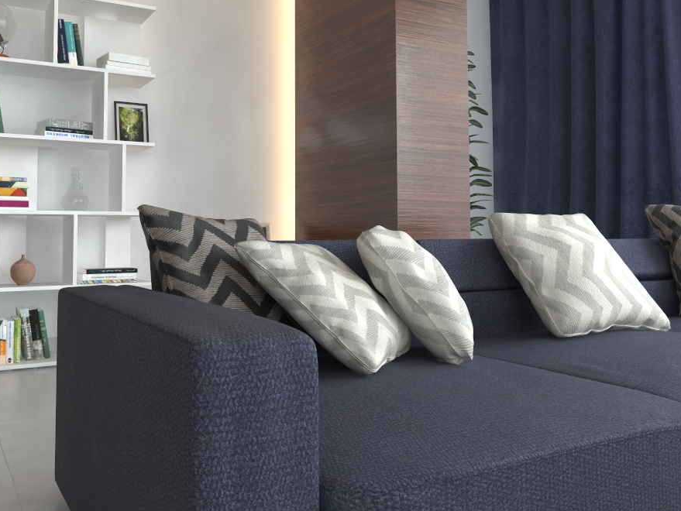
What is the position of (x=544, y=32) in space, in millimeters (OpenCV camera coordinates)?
(1377, -1503, 4544)

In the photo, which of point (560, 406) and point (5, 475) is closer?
point (560, 406)

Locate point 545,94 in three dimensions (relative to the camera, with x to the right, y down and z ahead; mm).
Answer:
(1379, -1079, 4554)

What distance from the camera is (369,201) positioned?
11.3 feet

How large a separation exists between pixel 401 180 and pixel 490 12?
92.4 inches

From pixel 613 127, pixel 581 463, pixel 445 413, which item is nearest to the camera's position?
pixel 581 463

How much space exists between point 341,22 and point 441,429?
296 cm

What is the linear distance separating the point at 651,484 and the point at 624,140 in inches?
126

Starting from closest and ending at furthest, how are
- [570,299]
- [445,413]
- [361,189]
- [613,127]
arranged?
[445,413] < [570,299] < [361,189] < [613,127]

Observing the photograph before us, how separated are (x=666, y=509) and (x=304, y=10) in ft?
11.3

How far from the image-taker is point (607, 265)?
2.16 metres

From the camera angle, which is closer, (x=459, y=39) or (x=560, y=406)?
(x=560, y=406)

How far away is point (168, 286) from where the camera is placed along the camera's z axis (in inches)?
57.8

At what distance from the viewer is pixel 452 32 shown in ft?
11.2

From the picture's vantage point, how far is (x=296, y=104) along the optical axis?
409 centimetres

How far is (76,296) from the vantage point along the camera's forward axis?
58.3 inches

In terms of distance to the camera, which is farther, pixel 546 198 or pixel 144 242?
pixel 546 198

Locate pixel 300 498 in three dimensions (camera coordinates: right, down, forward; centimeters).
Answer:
(-5, 31, 91)

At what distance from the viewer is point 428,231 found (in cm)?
334

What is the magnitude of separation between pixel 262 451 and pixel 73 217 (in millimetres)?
2747

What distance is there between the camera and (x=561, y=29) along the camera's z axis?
4.40 m

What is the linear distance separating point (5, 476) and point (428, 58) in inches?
99.3

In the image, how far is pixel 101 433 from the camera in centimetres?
126
